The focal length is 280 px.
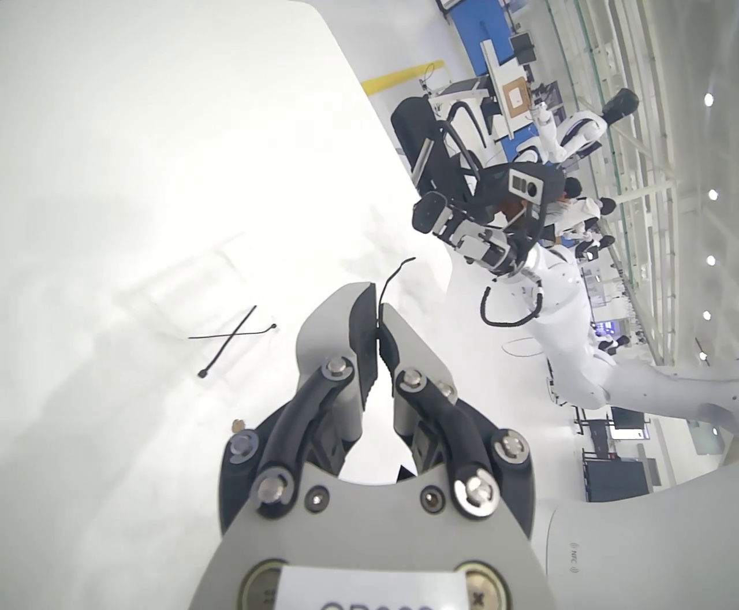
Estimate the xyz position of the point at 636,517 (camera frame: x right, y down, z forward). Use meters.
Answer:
(0.369, 0.303, 0.348)

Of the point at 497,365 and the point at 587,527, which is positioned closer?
the point at 587,527

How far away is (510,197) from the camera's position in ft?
1.213

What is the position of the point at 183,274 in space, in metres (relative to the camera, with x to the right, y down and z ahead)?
(-0.157, -0.025, 0.220)

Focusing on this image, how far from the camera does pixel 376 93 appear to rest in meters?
2.060

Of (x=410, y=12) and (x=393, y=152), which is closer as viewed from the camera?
(x=393, y=152)

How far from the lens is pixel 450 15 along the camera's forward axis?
3882mm

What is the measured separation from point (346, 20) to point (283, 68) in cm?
239.8

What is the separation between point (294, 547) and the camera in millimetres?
51

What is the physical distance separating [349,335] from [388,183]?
498 millimetres

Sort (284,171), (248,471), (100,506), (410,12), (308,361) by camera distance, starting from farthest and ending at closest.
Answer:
(410,12) → (284,171) → (100,506) → (308,361) → (248,471)

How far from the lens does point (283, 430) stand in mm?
71

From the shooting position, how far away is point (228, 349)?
237 millimetres

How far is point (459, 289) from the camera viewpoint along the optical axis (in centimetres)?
283.7

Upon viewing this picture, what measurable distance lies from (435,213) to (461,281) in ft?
8.669

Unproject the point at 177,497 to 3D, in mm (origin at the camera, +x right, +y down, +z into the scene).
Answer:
(-141, 136, 185)

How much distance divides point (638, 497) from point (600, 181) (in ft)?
19.642

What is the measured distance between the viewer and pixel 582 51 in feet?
12.004

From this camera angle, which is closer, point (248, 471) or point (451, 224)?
point (248, 471)

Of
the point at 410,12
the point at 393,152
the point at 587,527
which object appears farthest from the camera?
the point at 410,12

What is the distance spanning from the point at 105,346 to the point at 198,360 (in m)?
0.060

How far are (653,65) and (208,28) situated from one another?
19.017 ft

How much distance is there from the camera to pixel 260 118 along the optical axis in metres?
0.311
